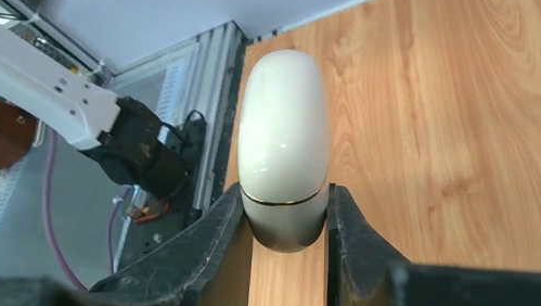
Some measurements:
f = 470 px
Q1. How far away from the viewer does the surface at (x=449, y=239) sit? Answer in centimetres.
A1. Roughly 41.3 centimetres from the viewpoint.

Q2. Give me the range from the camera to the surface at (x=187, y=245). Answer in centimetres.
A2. It's 9.5 centimetres away.

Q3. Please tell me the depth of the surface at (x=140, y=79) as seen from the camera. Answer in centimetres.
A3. 87.2 centimetres.

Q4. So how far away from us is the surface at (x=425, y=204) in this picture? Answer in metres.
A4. Close to 0.443 metres.

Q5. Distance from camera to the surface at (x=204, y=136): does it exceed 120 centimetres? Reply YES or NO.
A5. NO.

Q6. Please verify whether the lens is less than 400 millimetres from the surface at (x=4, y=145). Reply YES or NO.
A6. NO.

